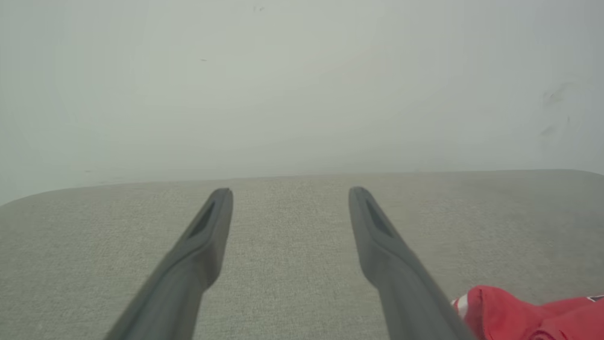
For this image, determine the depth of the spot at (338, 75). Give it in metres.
0.618 m.
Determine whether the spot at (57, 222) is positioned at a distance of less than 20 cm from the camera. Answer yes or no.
No.
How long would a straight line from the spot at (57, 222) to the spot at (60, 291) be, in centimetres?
13.9 cm.
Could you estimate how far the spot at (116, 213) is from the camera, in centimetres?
37.9 cm.
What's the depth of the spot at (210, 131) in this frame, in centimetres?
63.6 cm.
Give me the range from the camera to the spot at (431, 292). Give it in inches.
2.5 in.
